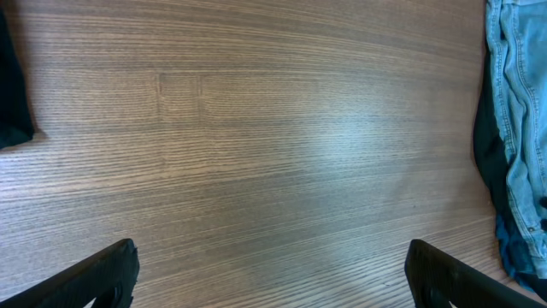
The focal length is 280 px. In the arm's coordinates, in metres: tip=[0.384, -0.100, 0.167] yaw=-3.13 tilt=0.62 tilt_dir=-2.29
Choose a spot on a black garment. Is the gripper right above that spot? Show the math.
Black garment: pixel (15, 123)
Where the gripper would land: (190, 188)
Error right in the image: about -0.120 m
Error up in the image: about 0.053 m
Image right, in the arm's axes = (cos(yaw), sin(yaw)) = (cos(-3.13), sin(-3.13)) = (-1.000, -0.012)
Image up, in the arm's axes = (-sin(yaw), cos(yaw)) = (0.012, -1.000)
Move = error right * image right + error up * image up = -0.120 * (-1.000, -0.012) + 0.053 * (0.012, -1.000) = (0.121, -0.052) m
Goal = tip + move = (0.384, -0.100) + (0.121, -0.052) = (0.505, -0.152) m
Length of the move = sqrt(0.121^2 + (-0.052)^2) = 0.132 m
Lined up (within 0.02 m)? 0.132 >= 0.02, so no
